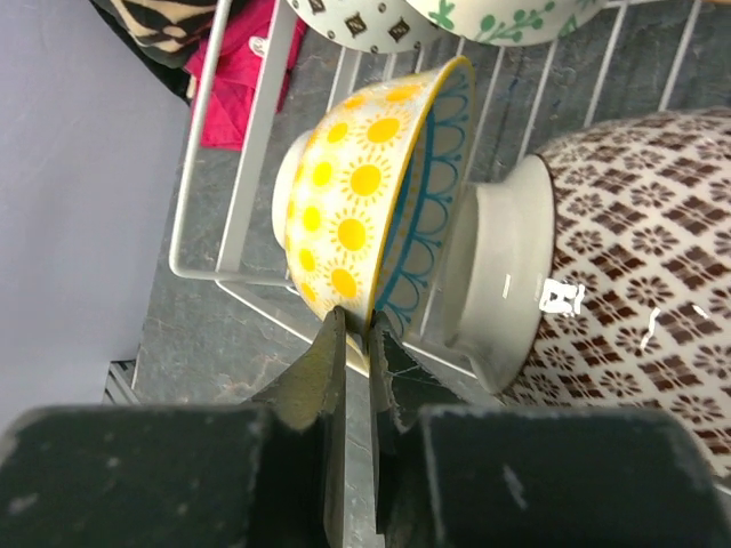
(1) Checking: how far is pixel column 482, row 160 from my camera right now, in mm?
Solution: Roughly 273 millimeters.
(2) whats closer to the camera pixel column 137, row 56 or pixel column 359, row 195
Solution: Pixel column 359, row 195.
(3) How far is pixel column 728, row 220 from me, looking through this camera, in mm?
Solution: Roughly 91 millimeters.
(4) does the camera sit more than 400 millimeters from pixel column 569, row 73
Reply YES or NO.
Solution: NO.
(5) Depth to pixel column 311, row 105, please. Report lengths in mm.
Solution: Roughly 393 millimeters.
(6) dist pixel column 728, row 220 to pixel column 569, row 73, in mm?
Solution: Roughly 184 millimeters.
(7) distance from camera to pixel column 691, row 314, in mm?
Solution: Roughly 92 millimeters.
(8) Work out how far pixel column 311, row 105 is from pixel column 482, row 160. Report lengths in mm.
Solution: Roughly 187 millimeters.
